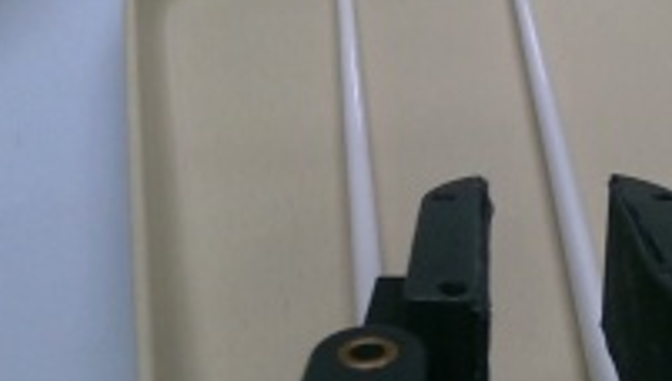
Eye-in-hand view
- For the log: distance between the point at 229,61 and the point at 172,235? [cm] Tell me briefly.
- Straight line: 5.6 centimetres.
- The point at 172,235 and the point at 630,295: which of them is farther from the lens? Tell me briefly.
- The point at 172,235, it's more distant.
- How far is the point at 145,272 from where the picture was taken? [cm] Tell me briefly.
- I'd estimate 14.6 centimetres.
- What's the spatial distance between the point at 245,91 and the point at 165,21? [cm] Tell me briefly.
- It comes to 3.5 centimetres.
